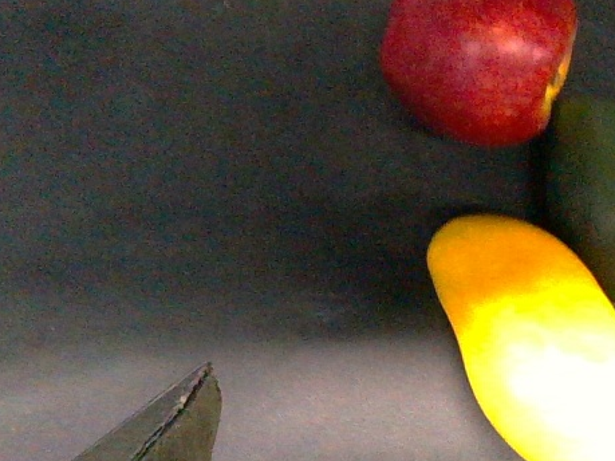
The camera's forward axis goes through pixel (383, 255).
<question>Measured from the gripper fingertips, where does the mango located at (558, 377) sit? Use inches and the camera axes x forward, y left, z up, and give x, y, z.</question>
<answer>(3.4, -2.1, -0.8)</answer>
